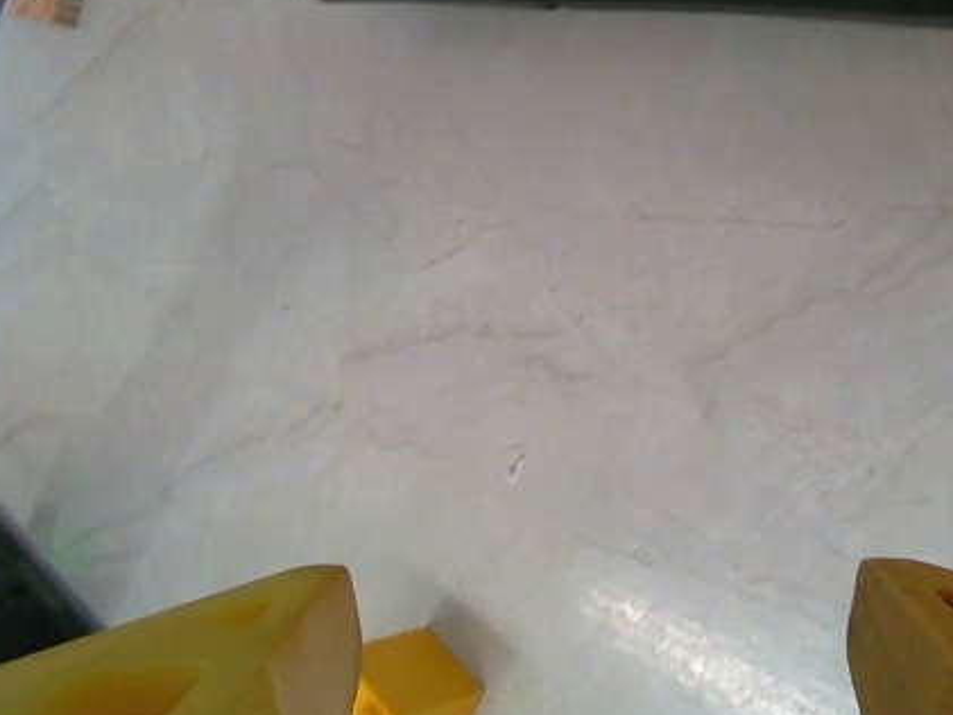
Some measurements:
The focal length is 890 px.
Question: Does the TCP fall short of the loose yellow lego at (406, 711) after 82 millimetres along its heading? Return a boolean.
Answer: true

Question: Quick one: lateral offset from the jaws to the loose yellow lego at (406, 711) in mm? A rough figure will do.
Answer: 55 millimetres to the left

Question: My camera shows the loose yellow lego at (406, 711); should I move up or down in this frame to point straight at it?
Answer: down

